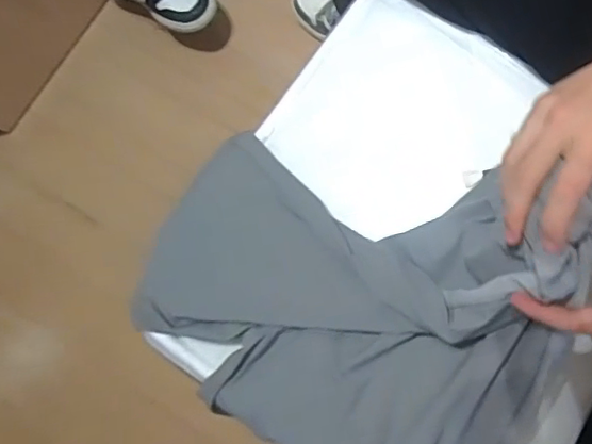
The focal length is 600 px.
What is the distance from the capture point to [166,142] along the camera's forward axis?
1.185 m

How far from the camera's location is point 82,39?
1261 millimetres

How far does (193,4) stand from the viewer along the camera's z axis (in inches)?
43.42

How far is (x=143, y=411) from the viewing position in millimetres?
1141

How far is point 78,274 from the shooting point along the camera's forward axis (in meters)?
1.211

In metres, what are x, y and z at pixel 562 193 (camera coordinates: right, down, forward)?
(0.165, -0.017, 0.346)

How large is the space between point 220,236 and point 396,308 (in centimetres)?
18.9

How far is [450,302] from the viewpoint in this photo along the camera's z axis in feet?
1.612

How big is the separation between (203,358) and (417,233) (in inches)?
9.09

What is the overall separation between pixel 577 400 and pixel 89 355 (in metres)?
0.882

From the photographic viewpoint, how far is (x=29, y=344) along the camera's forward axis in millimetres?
1217

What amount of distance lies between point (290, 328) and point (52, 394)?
2.489 ft

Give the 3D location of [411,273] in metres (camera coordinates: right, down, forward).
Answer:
(0.105, 0.043, 0.527)

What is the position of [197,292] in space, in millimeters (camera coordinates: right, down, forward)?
(-83, 60, 612)

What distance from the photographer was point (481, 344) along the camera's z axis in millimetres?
473

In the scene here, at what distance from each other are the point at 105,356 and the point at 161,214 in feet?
0.824

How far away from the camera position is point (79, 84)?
125.0 cm

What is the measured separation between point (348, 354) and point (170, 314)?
0.549 feet
